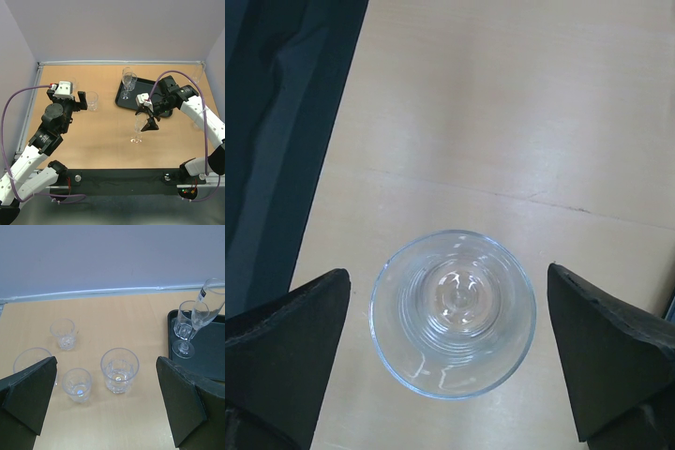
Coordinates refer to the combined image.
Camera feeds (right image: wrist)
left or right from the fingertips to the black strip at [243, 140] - Left
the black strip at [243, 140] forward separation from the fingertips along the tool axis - 22.7 cm
